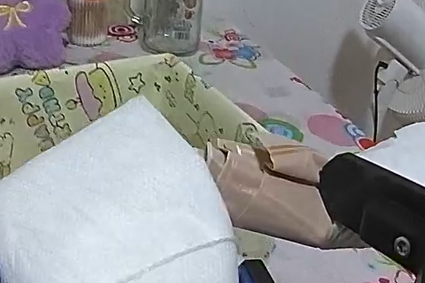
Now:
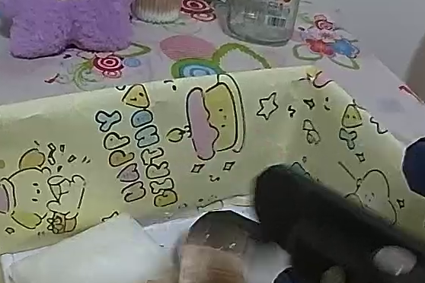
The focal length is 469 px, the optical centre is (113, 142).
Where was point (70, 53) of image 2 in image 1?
[16, 72]
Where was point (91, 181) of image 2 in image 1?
[17, 137]
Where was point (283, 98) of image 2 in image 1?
[148, 77]
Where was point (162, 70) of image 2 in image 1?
hidden
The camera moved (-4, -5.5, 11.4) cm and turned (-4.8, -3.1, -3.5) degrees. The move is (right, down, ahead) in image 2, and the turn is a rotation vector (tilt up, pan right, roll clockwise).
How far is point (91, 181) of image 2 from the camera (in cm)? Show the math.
Same point in image 1: (17, 137)
Lens distortion: small
With the camera's turn undone = (17, 137) rotated by (4.8, 3.1, 3.5) degrees = (44, 93)
Parallax in y = 93 - 181 = -88 px
Pixels from centre = 93 - 142 = -49 px
Depth = (focal length * move down - pixels from centre * move ahead) / parallax = (469 * (-5.5) - (-49) * 11.4) / (-88) = (-2579.5 - (-558.6)) / (-88) = -2020.9 / (-88) = 23.0 cm
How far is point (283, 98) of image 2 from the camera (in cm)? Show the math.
Same point in image 1: (148, 77)
Lens distortion: too large to triangulate
Estimated depth ~ 23.5 cm
